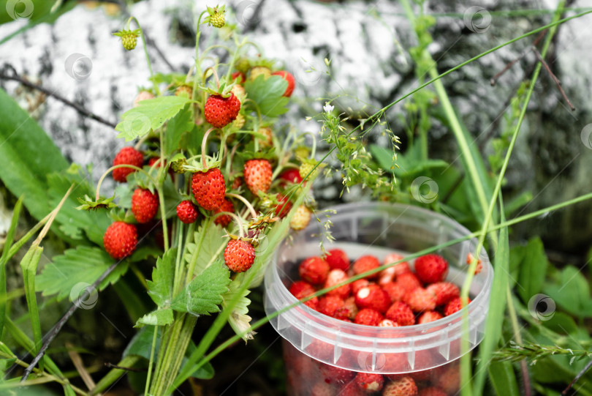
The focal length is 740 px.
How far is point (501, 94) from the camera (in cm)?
45.3
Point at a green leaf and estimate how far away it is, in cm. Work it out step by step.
Pixel: (495, 307)
Opposite edges: (480, 393), (501, 200)
Apparent size = sqrt((501 - 480)^2 + (393 - 200)^2) = 194 px
Actual size: about 7.8 cm
Distance = focal length * actual size / apparent size = 740 * 7.8 / 194 = 29.8 cm
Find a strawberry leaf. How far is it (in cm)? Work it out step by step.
Pixel: (77, 271)
Opposite edges: (35, 282), (126, 260)
Apparent size = sqrt((126 - 35)^2 + (282 - 260)^2) = 94 px
Actual size: about 4.4 cm
Distance = focal length * actual size / apparent size = 740 * 4.4 / 94 = 34.6 cm
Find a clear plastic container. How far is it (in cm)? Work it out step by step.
Pixel: (374, 343)
Opposite edges: (284, 343), (488, 260)
Apparent size = sqrt((488 - 284)^2 + (343 - 260)^2) = 220 px
Actual size: about 9.9 cm
Distance = focal length * actual size / apparent size = 740 * 9.9 / 220 = 33.3 cm
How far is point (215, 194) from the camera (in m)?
0.310
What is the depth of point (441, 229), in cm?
39.0
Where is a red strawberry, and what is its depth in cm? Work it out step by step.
Pixel: (209, 188)
Opposite edges: (207, 171), (211, 209)
Apparent size = sqrt((211 - 207)^2 + (209 - 171)^2) = 38 px
Actual size: about 1.6 cm
Distance = focal length * actual size / apparent size = 740 * 1.6 / 38 = 31.2 cm
